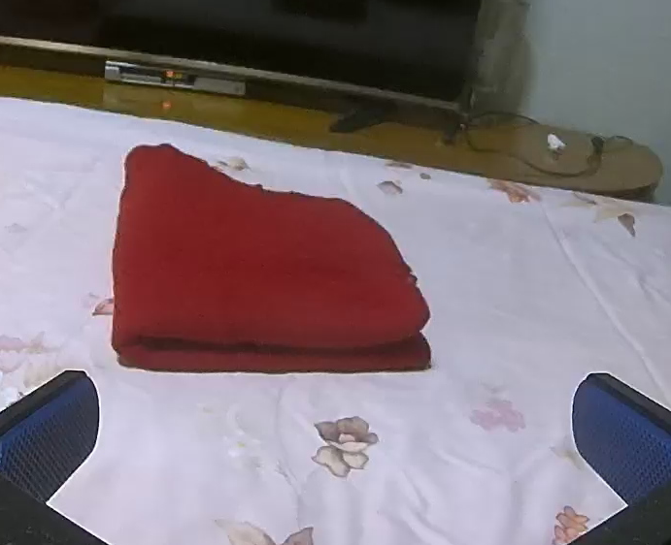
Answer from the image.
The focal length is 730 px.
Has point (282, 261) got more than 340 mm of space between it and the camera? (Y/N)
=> Y
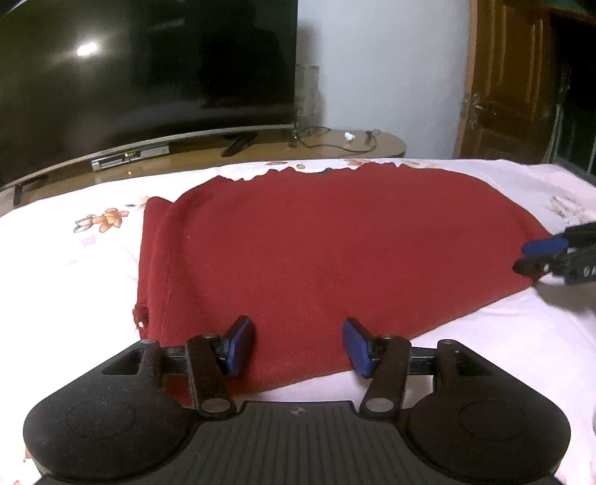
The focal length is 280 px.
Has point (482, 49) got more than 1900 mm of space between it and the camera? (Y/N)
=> N
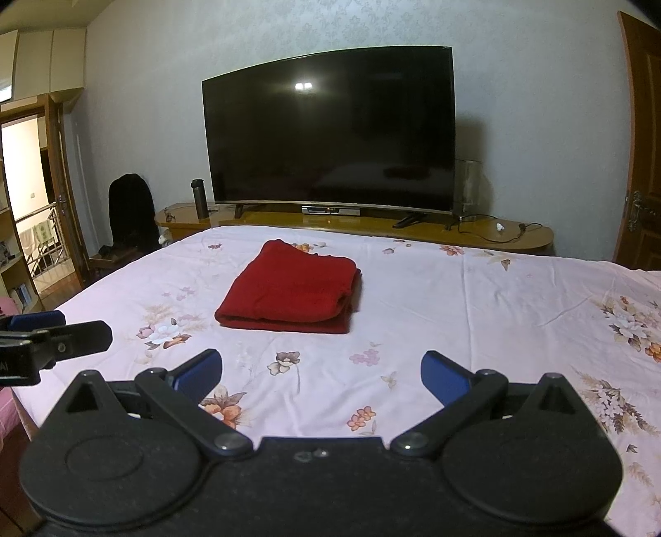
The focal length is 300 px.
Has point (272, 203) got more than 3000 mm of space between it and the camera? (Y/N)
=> N
